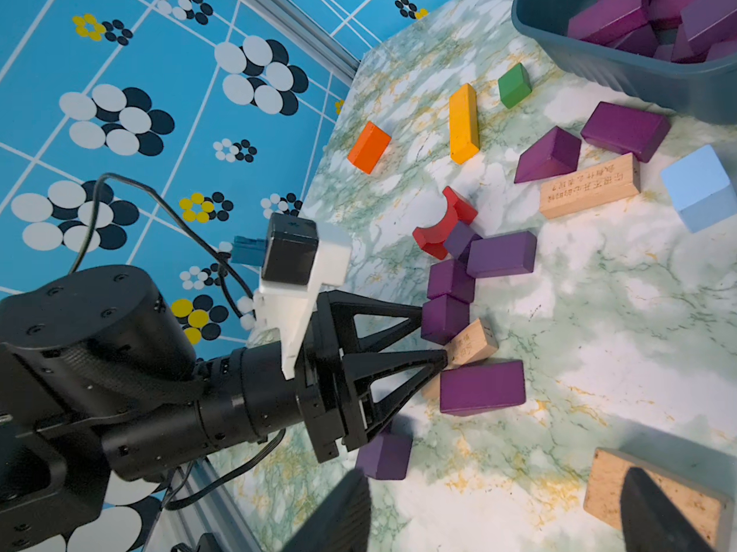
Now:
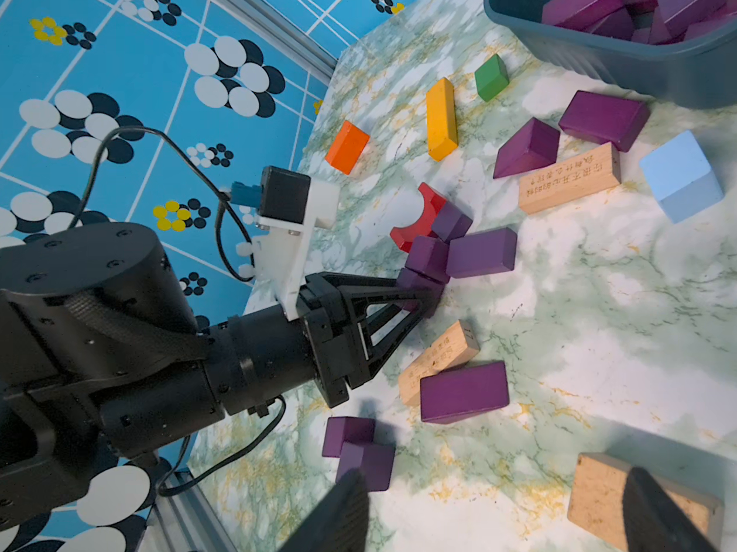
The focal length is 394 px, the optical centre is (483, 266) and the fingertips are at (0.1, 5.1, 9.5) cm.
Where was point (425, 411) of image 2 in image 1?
[444, 403]
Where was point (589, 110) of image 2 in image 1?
[611, 121]
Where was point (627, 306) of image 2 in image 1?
[644, 310]
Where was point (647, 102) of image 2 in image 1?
[668, 115]
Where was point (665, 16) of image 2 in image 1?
[688, 34]
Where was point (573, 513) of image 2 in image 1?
[589, 504]
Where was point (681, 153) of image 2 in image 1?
[701, 166]
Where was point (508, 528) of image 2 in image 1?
[523, 519]
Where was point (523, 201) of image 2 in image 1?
[544, 206]
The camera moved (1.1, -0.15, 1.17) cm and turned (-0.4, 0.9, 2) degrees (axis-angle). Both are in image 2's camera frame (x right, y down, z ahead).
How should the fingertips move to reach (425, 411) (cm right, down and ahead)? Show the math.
Same point in image 1: (444, 403)
Lens distortion: small
Corrected for the turn = (444, 403) rotated by (0.4, -0.9, -2) degrees = (443, 402)
Disparity in x = 443 - 425 = 18 px
Pixels from centre = 443 - 483 = -40 px
Depth = (focal length × move right - pixels from centre × move ahead) / disparity = (394 × 1.1 - (-40) × 1.17) / 18 = (433.4 - (-46.8)) / 18 = 480.2 / 18 = 26.7 cm
Right of the camera ≈ -4.0 cm
Down from the camera ≈ 9.2 cm
From the fingertips = (right, down, depth) - fingertips = (-4.0, 9.2, 26.7) - (0.1, 5.1, 9.5) = (-4.1, 4.1, 17.2) cm
Would closing now pinch that exact spot? no
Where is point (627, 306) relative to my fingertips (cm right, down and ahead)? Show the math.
Same point in image 1: (644, 310)
Lens distortion: small
Corrected for the turn = (644, 310) rotated by (0.4, -0.9, -2) degrees = (638, 301)
Disparity in x = 638 - 627 = 11 px
Pixels from centre = 638 - 483 = 155 px
Depth = (focal length × move right - pixels from centre × move ahead) / disparity = (394 × 1.1 - 155 × 1.17) / 11 = (433.4 - 181.35) / 11 = 252.05 / 11 = 22.9 cm
Right of the camera = (x - centre x) × depth / focal length = (627 - 483) × 22.9 / 394 = 8.4 cm
Down from the camera = (y - centre y) × depth / focal length = (306 - 266) × 22.9 / 394 = 2.3 cm
From the fingertips = (right, down, depth) - fingertips = (8.4, 2.3, 22.9) - (0.1, 5.1, 9.5) = (8.3, -2.8, 13.4) cm
Would closing now pinch that exact spot? no
